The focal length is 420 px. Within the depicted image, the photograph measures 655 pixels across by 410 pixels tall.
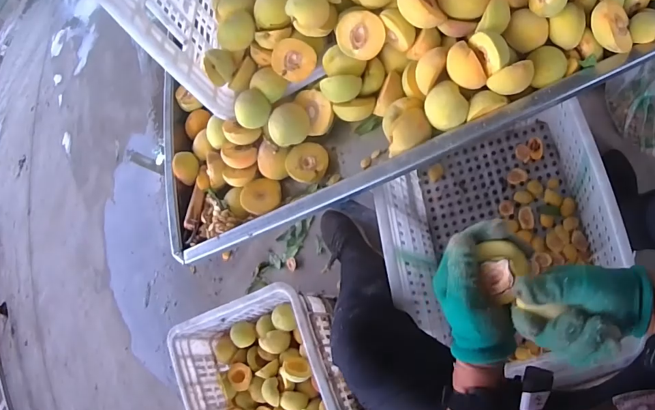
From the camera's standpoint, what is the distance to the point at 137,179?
145.2 centimetres

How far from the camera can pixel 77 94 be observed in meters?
1.933

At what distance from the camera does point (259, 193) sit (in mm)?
593

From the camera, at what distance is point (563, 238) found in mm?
730

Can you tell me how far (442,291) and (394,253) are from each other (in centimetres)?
31.7

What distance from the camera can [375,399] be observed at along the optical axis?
1.608ft

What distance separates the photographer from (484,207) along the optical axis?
833 millimetres

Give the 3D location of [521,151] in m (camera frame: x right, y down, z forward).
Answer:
(0.414, -0.110, 0.826)

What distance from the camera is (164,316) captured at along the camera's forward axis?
1.231 meters

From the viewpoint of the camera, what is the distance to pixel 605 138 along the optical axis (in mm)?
735

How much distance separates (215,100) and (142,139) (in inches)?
41.79

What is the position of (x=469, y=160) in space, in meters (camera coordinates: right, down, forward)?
(0.311, -0.096, 0.880)

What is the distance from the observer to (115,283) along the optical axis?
1384 millimetres

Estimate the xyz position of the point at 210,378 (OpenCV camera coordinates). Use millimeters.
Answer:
(-277, 390, 861)
